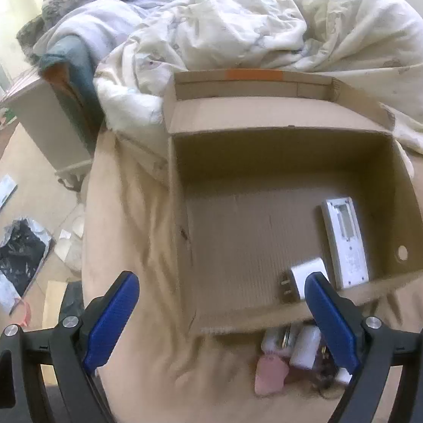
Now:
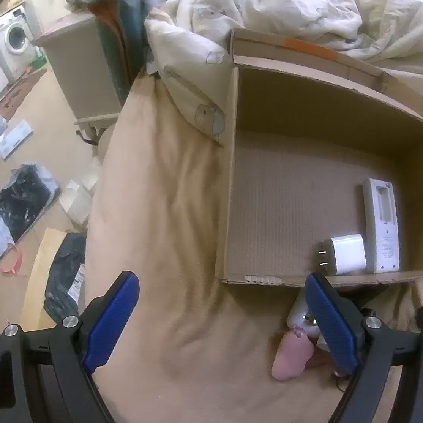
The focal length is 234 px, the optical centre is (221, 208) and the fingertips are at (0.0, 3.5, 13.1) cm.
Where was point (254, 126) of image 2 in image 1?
[204, 177]
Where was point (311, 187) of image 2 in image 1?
[268, 221]
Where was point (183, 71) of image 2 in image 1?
[132, 134]
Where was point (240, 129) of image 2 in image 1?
[191, 183]
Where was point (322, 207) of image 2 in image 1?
[281, 238]
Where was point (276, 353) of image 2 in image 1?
[255, 375]
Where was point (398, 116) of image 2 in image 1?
[347, 135]
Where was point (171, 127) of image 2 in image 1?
[136, 181]
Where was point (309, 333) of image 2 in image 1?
[282, 355]
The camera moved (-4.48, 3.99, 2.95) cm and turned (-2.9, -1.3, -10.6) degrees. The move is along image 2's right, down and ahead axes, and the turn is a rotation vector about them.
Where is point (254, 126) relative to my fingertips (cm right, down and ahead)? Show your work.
Match in image 1: (204, 177)
Lens distortion: small
Corrected for the turn = (204, 177) rotated by (2.9, 1.3, 10.6) degrees = (216, 163)
Shift in x = 216 - 254 = -38 px
Pixels from centre = 216 - 221 = -5 px
Depth = (focal length * move right - pixels from centre * move ahead) / shift = (234 * (-4.48) - (-5) * 2.95) / (-38) = (-1048.32 - (-14.75)) / (-38) = -1033.57 / (-38) = 27.2 cm
Right of the camera ≈ 4.0 cm
Down from the camera ≈ -10.0 cm
From the fingertips = (right, down, depth) - fingertips = (4.0, -10.0, 27.2) - (0.0, 3.5, 13.1) = (4.0, -13.5, 14.1) cm
Is that point where the fingertips would close? no
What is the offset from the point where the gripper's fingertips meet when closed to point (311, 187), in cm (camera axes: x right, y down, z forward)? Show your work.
Match in image 1: (268, 221)
Lens distortion: too large to triangulate
Depth ≈ 27.3 cm
Right of the camera ≈ 11.0 cm
Down from the camera ≈ -2.6 cm
From the fingertips = (right, down, depth) - fingertips = (11.0, -2.6, 27.3) - (0.0, 3.5, 13.1) = (11.0, -6.1, 14.2) cm
Is that point where the fingertips would close? no
